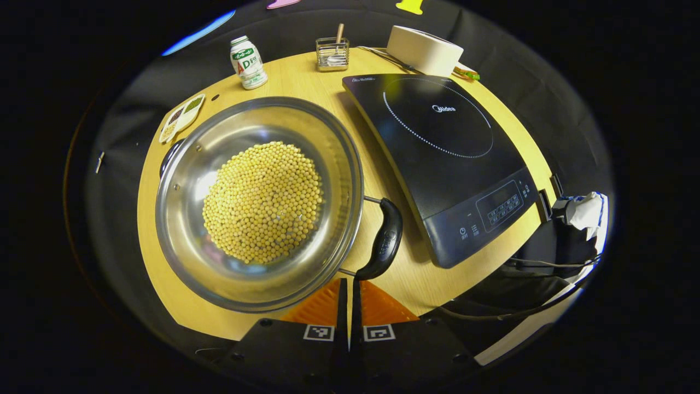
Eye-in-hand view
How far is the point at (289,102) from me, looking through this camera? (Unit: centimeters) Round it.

The depth is 18 cm.

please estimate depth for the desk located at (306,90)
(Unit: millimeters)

I'd say 296 mm.

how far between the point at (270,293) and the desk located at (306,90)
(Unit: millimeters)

Roughly 406 mm in a straight line.

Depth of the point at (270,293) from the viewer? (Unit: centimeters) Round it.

Depth: 15 cm.

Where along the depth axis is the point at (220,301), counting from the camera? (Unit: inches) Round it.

I'd say 5 in.

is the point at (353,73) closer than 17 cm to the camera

No.

